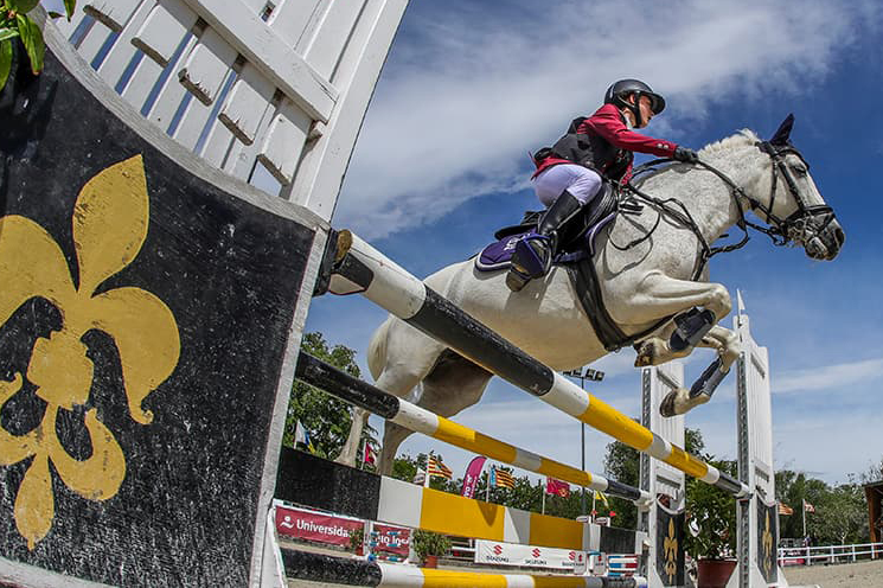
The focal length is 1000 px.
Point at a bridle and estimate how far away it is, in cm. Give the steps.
Position in the image: (736, 192)
Edges: (620, 209), (829, 206)
Apparent size = √((829 − 620)² + (209 − 206)²) = 209 px
Real size ≈ 102.0 cm
Distance = focal length × real size ÷ apparent size = 1000 × 102.0 ÷ 209 = 488.0 cm
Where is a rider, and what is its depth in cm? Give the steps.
Position in the image: (588, 168)
Edges: (507, 285), (650, 88)
Apparent size = √((650 − 507)² + (285 − 88)²) = 243 px
Real size ≈ 108.3 cm
Distance = focal length × real size ÷ apparent size = 1000 × 108.3 ÷ 243 = 445.7 cm
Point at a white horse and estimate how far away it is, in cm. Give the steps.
Position in the image: (622, 282)
Edges: (341, 453), (811, 179)
Apparent size = √((811 − 341)² + (453 − 179)²) = 544 px
Real size ≈ 240.7 cm
Distance = focal length × real size ÷ apparent size = 1000 × 240.7 ÷ 544 = 442.5 cm
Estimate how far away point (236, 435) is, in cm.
209.5
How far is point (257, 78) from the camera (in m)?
2.289
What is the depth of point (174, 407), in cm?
203.3
